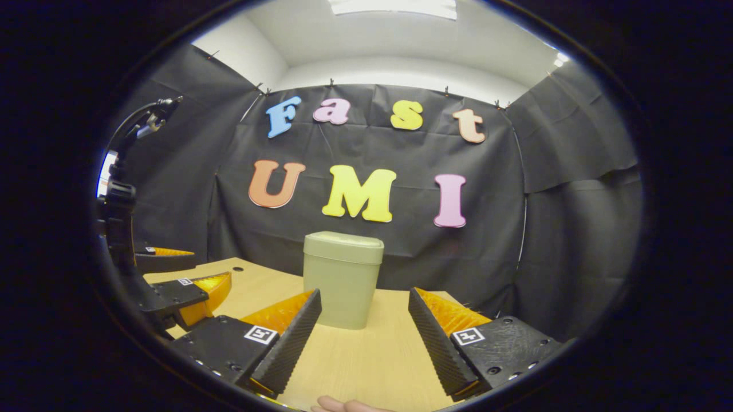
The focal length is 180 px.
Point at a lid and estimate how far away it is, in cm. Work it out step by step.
Location: (350, 248)
Opposite edges: (304, 241), (383, 253)
Apparent size = √((383 − 304)² + (253 − 241)²) = 80 px
Actual size ≈ 19.1 cm
Depth = focal length × actual size ÷ apparent size = 180 × 19.1 ÷ 80 = 43.0 cm
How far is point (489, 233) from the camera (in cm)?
78.8
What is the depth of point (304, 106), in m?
0.954
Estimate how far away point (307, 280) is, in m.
0.416
